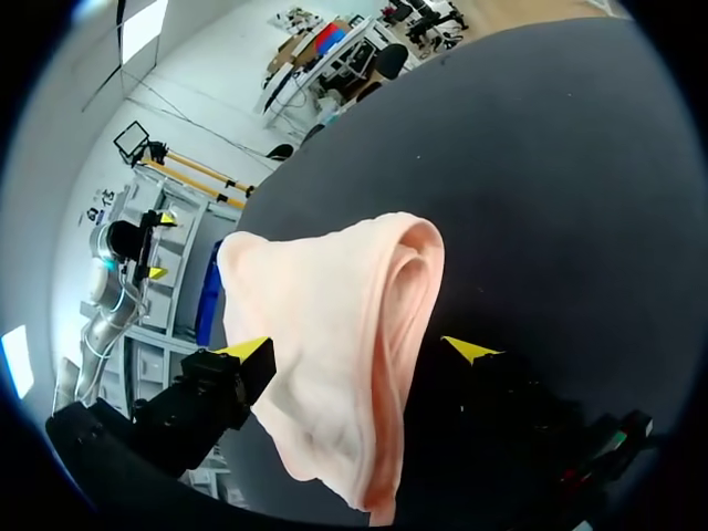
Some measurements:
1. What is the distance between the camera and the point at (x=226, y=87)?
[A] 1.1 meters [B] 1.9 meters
B
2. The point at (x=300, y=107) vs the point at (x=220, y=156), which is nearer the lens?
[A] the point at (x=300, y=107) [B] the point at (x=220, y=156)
B
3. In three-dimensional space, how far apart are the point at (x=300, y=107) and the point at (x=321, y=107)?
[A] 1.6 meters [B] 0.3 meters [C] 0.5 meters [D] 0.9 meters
B
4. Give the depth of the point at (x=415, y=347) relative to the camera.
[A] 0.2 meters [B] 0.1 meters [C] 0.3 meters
B
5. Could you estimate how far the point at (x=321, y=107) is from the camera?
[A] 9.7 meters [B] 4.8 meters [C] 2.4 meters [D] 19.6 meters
C
